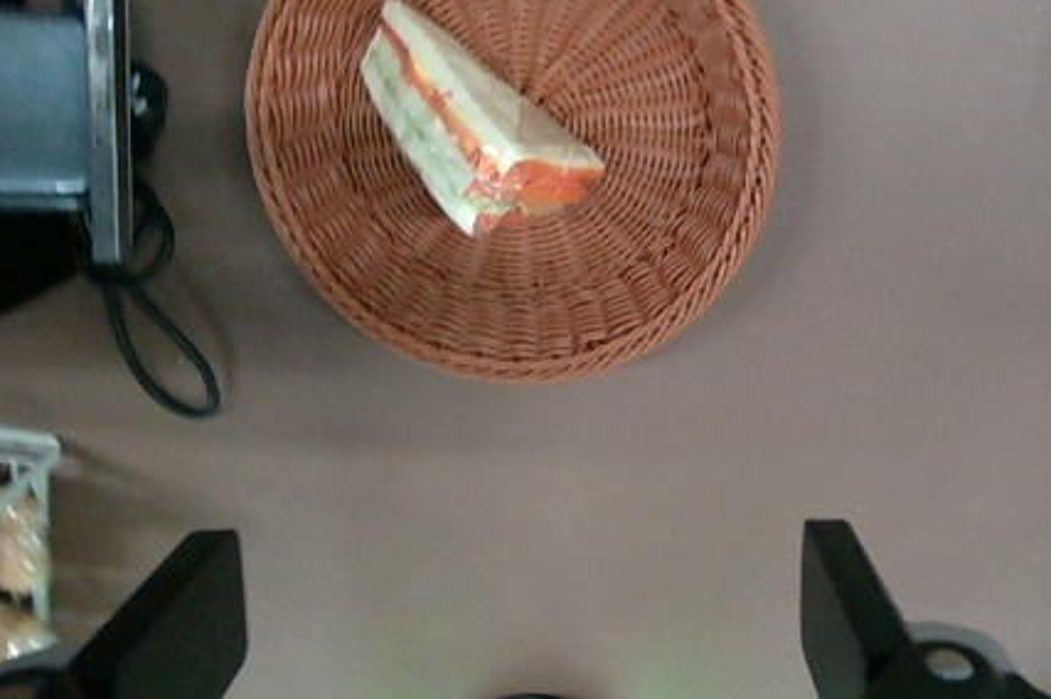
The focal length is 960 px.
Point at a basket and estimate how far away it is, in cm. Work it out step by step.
Position in the image: (673, 87)
Opposite edges: (244, 116), (779, 116)
Size in the image = 779 − 244 = 535 px
Actual size ≈ 29.1 cm
Depth = focal length × actual size / size in the image = 960 × 29.1 / 535 = 52.2 cm
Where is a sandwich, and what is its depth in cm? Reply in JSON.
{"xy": [468, 116], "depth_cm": 46.7}
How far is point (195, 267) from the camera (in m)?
0.61
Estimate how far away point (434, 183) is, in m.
0.47
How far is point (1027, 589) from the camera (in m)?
0.66
